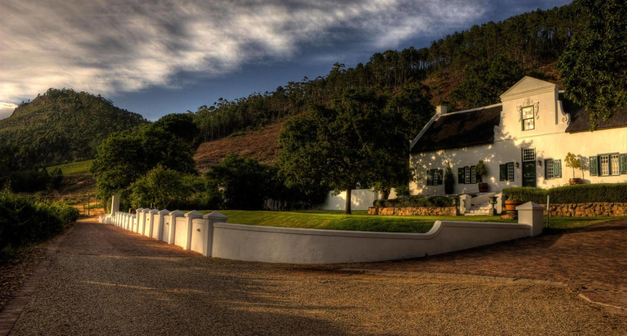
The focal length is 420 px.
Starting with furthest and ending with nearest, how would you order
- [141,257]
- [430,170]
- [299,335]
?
[430,170] > [141,257] > [299,335]

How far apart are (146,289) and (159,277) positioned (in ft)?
4.86

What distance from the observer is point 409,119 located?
4281 cm

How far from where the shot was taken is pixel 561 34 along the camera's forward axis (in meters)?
78.8

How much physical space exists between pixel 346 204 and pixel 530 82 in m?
15.5

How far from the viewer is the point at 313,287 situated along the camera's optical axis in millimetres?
8500

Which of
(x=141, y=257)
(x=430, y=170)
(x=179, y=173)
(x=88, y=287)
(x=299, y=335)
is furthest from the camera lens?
(x=179, y=173)

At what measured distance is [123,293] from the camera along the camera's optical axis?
306 inches

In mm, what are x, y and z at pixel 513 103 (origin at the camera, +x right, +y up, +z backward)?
(13697, 4416, -28984)

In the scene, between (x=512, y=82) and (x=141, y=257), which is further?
(x=512, y=82)

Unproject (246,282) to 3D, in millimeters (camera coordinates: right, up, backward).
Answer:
(-1448, -2470, -9148)

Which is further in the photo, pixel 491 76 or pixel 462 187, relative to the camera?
pixel 491 76

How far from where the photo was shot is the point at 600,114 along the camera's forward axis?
55.8 ft

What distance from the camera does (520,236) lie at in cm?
1458

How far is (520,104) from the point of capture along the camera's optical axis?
28531mm

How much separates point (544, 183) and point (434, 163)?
8516mm

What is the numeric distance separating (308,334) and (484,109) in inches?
1215

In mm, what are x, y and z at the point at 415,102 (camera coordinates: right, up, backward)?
(10341, 6671, -43156)

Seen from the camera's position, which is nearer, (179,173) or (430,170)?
(430,170)

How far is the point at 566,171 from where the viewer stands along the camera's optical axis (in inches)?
1008

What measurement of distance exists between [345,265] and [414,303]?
4.47 meters

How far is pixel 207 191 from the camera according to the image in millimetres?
45594

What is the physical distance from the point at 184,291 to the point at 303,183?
24274 mm
